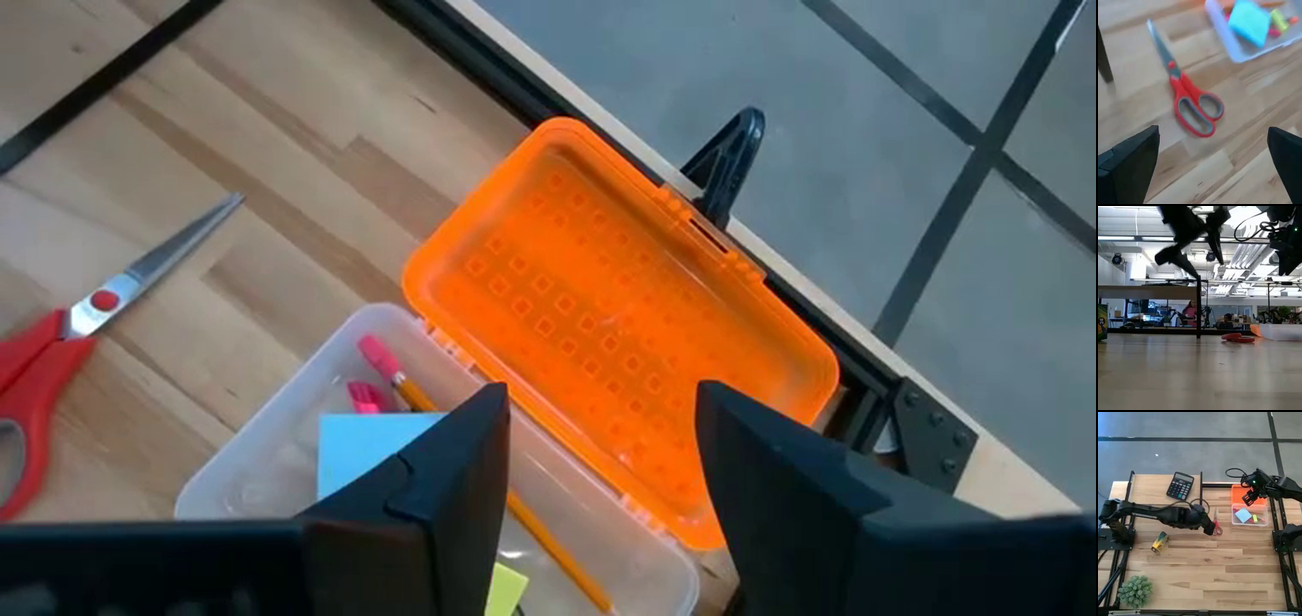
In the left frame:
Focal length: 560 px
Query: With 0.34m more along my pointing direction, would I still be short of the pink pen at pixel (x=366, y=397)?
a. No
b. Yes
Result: a
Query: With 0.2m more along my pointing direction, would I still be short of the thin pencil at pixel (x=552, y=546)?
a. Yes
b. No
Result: b
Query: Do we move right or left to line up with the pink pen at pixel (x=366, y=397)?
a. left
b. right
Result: a
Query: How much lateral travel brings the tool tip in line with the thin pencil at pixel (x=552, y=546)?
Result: left by 0.015m
